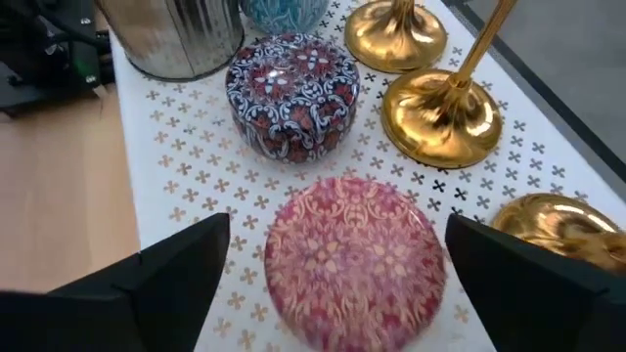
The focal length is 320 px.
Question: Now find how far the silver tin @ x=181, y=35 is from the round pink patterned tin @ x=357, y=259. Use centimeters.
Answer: 15.1 centimeters.

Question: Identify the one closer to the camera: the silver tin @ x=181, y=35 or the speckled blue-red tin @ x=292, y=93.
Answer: The speckled blue-red tin.

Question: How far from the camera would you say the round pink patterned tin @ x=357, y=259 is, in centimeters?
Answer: 9.3 centimeters.

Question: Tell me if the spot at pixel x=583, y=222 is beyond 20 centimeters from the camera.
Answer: No.

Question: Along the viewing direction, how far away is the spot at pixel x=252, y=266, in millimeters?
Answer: 137 millimeters.

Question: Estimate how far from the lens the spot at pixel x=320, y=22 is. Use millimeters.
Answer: 218 millimeters.

